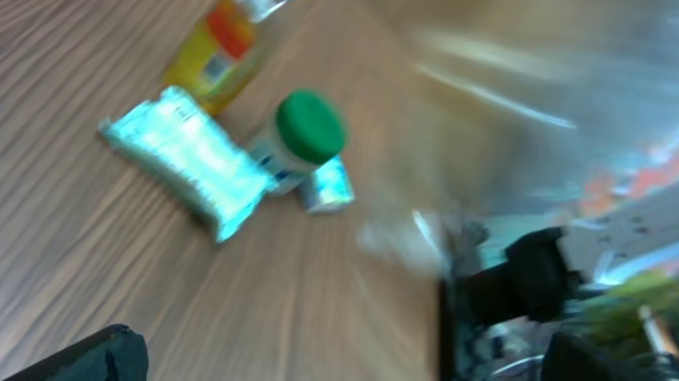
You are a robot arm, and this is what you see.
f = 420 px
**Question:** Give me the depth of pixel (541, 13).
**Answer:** Looks like 77.4 centimetres.

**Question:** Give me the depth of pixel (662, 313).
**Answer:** Looks like 132.7 centimetres.

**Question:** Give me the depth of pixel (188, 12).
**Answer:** Looks like 44.4 centimetres.

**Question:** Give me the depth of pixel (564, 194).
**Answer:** Looks like 105.0 centimetres.

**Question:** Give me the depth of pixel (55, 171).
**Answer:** Looks like 27.7 centimetres.

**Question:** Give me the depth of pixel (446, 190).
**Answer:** Looks like 66.2 centimetres.

